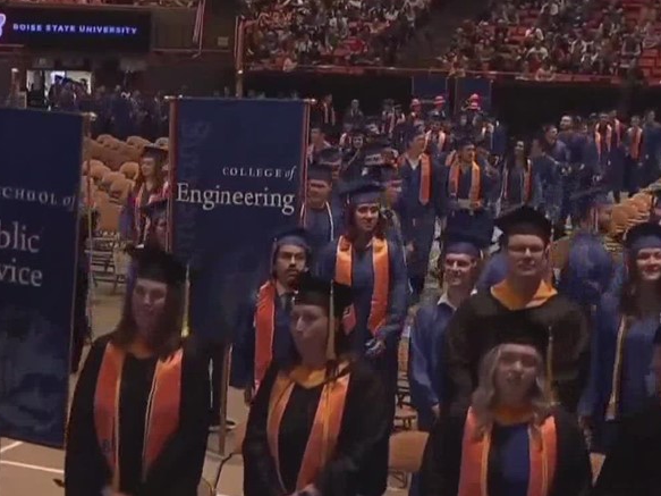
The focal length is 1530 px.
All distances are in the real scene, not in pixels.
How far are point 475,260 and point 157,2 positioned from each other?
28337 mm

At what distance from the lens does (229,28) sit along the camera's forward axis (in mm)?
37468

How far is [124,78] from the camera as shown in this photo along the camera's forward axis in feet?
113

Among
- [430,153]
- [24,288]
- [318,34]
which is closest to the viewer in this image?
[24,288]

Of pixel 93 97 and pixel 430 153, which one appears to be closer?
pixel 430 153

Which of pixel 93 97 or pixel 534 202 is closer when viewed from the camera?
pixel 534 202

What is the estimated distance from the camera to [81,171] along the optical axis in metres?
5.83

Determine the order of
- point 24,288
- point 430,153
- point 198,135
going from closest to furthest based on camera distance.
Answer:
point 24,288 < point 198,135 < point 430,153

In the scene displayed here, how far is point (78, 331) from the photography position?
8.85 m

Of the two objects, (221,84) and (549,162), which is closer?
(549,162)

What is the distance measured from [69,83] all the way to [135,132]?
2.72m

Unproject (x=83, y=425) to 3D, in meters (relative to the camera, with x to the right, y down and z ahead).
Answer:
(-0.86, 0.62, 5.33)

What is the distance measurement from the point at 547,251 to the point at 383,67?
28.3 m

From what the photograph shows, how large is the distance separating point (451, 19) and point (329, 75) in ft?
22.2

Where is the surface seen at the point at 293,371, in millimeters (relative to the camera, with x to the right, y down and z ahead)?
(-128, 421, 5223)

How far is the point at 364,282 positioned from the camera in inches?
344

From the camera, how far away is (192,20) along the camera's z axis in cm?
3523

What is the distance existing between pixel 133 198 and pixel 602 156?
13968 millimetres

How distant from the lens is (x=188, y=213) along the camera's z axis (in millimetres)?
8339

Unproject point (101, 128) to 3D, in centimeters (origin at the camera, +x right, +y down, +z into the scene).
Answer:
(-445, -231, 2958)

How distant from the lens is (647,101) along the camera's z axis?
31.4 metres

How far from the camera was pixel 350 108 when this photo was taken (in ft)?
101

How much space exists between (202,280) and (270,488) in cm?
341
